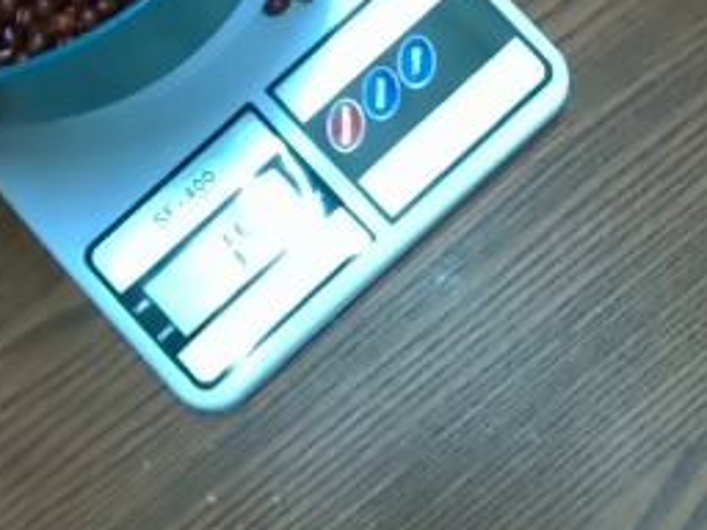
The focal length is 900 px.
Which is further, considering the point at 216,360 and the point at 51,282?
the point at 51,282

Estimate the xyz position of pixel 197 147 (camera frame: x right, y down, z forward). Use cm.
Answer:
(-4.6, -3.5, 26.9)

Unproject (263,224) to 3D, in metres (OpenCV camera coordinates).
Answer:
(-0.026, -0.011, 0.265)

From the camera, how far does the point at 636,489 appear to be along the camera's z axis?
0.838 ft

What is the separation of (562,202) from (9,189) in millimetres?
167

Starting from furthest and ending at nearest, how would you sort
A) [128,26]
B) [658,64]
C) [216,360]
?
[658,64]
[216,360]
[128,26]

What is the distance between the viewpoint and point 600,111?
28.2 centimetres

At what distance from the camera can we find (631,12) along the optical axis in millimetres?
288

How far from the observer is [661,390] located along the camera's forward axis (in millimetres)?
261

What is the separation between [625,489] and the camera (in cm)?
25.6

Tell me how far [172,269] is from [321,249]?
44 millimetres

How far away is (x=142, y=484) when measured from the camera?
270mm

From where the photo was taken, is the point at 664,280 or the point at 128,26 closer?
the point at 128,26

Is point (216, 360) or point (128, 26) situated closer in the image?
point (128, 26)

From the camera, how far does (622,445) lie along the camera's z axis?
259 mm

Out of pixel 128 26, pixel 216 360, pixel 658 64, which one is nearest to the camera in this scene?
pixel 128 26

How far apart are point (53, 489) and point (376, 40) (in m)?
0.168

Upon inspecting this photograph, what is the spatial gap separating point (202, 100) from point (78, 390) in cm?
9.7

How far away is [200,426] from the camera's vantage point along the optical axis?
27.2cm

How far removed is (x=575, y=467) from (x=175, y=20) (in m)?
0.164

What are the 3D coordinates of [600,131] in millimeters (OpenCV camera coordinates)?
(77, -41, 280)

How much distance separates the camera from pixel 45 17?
0.807ft

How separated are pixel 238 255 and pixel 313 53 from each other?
0.211ft
